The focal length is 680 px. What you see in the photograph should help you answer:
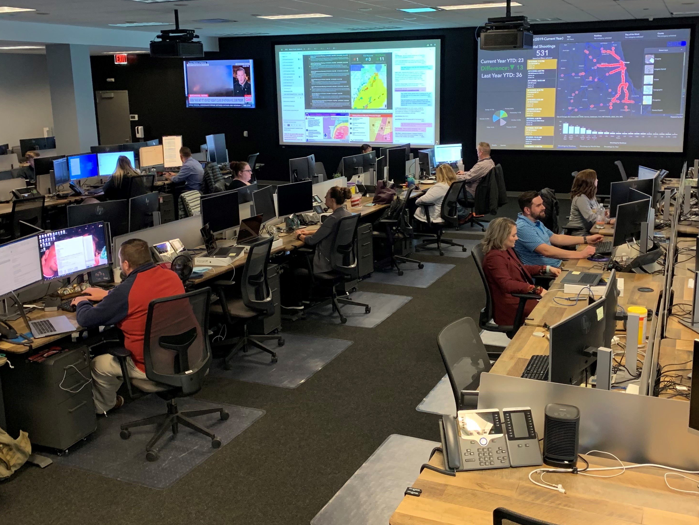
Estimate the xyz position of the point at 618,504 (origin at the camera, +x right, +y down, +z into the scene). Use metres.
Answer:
(0.91, 0.82, 2.30)

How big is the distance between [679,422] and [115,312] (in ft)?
10.3

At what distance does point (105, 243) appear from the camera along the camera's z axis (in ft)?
16.7

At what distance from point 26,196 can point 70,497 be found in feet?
20.1

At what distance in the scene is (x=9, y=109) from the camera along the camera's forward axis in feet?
53.6

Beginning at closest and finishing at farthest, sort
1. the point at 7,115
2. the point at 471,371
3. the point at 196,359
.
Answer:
the point at 471,371
the point at 196,359
the point at 7,115

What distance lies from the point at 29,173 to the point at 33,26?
2532mm

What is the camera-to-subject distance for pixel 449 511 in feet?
7.59

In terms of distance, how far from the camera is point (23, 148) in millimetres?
11911

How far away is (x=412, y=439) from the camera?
13.7ft

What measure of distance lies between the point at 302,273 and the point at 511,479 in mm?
4184

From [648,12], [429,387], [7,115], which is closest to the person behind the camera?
[429,387]

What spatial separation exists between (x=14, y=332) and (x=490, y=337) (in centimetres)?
306

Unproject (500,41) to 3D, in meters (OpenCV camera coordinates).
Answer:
(1.56, -2.28, 6.96)

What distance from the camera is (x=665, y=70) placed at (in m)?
10.3

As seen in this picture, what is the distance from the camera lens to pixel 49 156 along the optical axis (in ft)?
36.0

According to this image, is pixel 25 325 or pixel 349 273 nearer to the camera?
pixel 25 325

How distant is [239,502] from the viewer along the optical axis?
3.63 metres

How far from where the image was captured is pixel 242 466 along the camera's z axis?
397 centimetres

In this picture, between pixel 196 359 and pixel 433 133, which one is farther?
pixel 433 133

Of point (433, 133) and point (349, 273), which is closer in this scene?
point (349, 273)

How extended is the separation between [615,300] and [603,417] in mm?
1048

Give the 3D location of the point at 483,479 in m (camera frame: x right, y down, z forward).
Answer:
(0.49, 0.79, 2.49)
